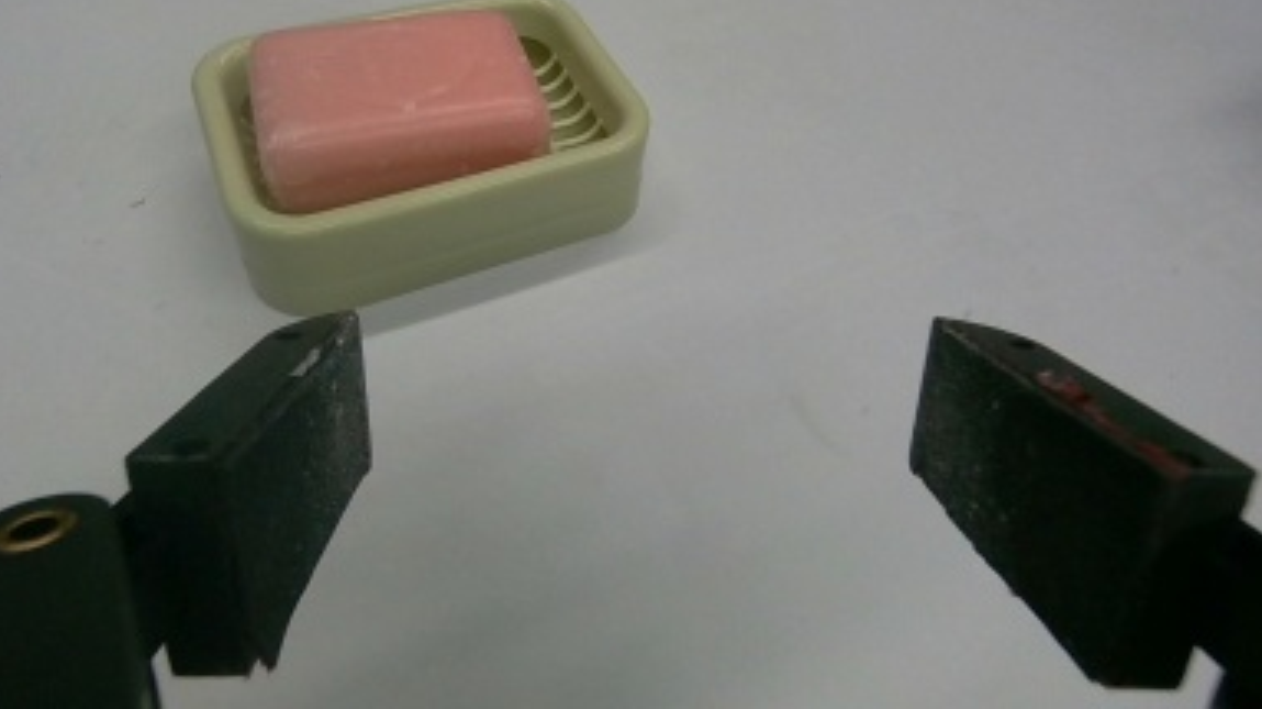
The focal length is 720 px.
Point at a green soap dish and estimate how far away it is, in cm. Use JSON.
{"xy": [334, 258], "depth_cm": 18.5}
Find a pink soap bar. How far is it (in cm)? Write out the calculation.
Pixel: (397, 103)
Edge pixels: (254, 127), (538, 86)
Apparent size = √((538 − 254)² + (127 − 86)²) = 287 px
True size ≈ 7.5 cm
Distance from the camera = focal length × true size ÷ apparent size = 720 × 7.5 ÷ 287 = 18.8 cm
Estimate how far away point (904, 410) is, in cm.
20.3
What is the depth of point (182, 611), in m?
0.062
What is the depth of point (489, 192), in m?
0.191
